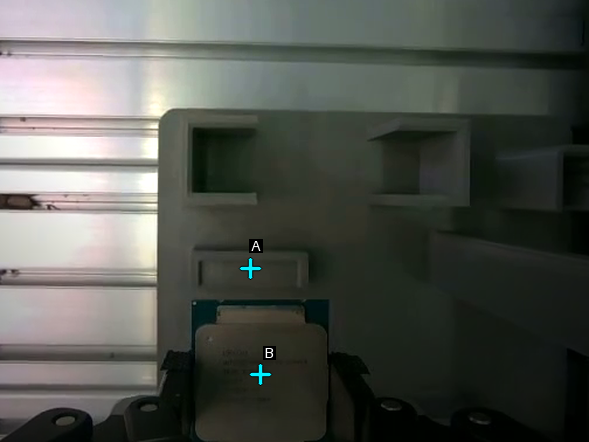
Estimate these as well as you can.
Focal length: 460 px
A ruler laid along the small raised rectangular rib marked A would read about 6 cm.
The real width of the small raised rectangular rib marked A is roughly 2 cm.
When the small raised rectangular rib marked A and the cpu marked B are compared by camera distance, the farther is the small raised rectangular rib.
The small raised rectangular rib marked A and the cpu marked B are 9 cm apart.
